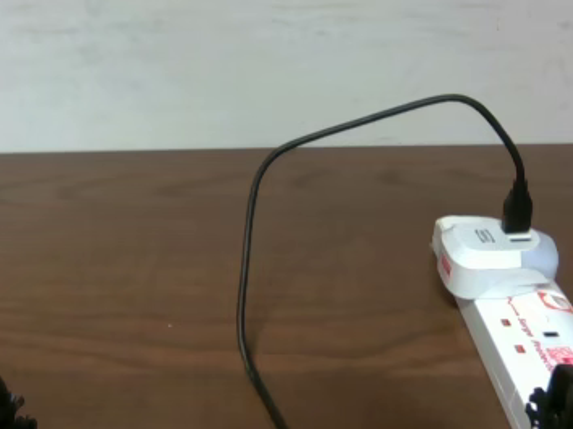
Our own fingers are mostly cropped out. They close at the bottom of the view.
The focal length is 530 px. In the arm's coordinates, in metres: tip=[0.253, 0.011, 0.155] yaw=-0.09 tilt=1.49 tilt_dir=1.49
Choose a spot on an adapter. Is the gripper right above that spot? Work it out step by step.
Adapter: at (489, 245)
Where the gripper would land: below the image
Offset right in the image ≈ 0.131 m
Offset up in the image ≈ 0.217 m
Image right, in the arm's axes = (cos(yaw), sin(yaw)) = (cos(-0.09), sin(-0.09)) = (0.996, -0.090)
Image up, in the arm's axes = (-sin(yaw), cos(yaw)) = (0.090, 0.996)
Move = offset right × image right + offset up × image up = 0.131 × (0.996, -0.090) + 0.217 × (0.090, 0.996) = (0.150, 0.204) m
Goal = tip + move = (0.253, 0.011) + (0.150, 0.204) = (0.403, 0.215) m
Distance to move = √(0.150² + 0.204²) = 0.253 m
Lined up (within 0.02 m)? 0.253 ≥ 0.02, so no
